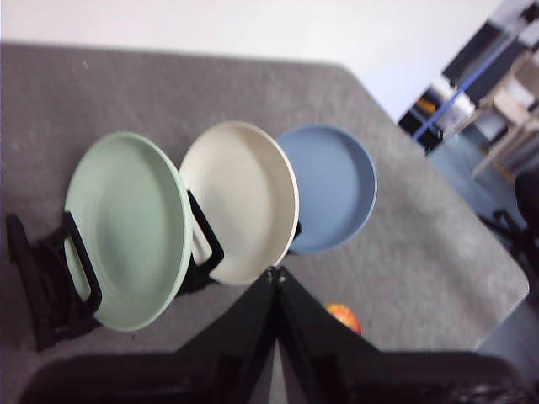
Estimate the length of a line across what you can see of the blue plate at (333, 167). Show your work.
Physical span ≈ 18.4 cm
Edges: (323, 125), (337, 246)
Apparent span = sqrt((337 - 323)^2 + (246 - 125)^2) = 122 px
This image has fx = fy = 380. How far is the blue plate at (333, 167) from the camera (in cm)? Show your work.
Distance = focal length * physical span / apparent span = 380 * 18.4 / 122 = 57.3 cm
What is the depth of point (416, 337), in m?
0.624
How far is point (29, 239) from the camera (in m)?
0.448
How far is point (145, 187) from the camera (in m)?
0.393
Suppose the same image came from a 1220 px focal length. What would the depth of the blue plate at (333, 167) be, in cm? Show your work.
Distance = focal length * physical span / apparent span = 1220 * 18.4 / 122 = 184.0 cm
